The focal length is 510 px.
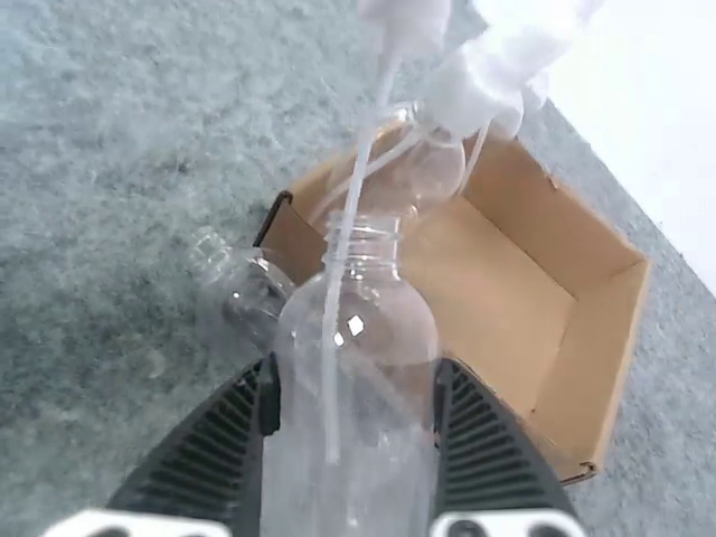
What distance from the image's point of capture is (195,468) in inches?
3.60

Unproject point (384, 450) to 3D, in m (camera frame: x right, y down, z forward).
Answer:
(0.008, 0.048, 0.134)

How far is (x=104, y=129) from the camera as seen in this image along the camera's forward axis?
22.6 cm

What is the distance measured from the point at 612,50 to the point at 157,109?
0.319m

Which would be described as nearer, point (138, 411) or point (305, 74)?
point (138, 411)

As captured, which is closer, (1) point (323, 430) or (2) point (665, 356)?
(1) point (323, 430)

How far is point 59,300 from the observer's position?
0.182 metres

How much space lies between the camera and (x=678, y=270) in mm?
380

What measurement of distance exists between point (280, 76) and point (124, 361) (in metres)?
0.183

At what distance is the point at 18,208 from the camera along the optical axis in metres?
0.192

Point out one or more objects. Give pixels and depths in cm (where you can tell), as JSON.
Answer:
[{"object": "open bottle", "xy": [395, 337], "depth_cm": 13.5}, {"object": "cardboard box", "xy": [582, 324]}]

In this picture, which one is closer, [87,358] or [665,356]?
[87,358]

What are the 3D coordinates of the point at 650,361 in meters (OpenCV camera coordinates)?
(0.184, 0.059, 0.316)

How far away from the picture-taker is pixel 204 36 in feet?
0.920

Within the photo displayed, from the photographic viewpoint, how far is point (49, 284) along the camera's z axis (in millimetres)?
184

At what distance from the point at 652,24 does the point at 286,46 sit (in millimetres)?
248

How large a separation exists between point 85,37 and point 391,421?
235mm

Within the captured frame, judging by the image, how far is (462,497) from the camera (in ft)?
0.277
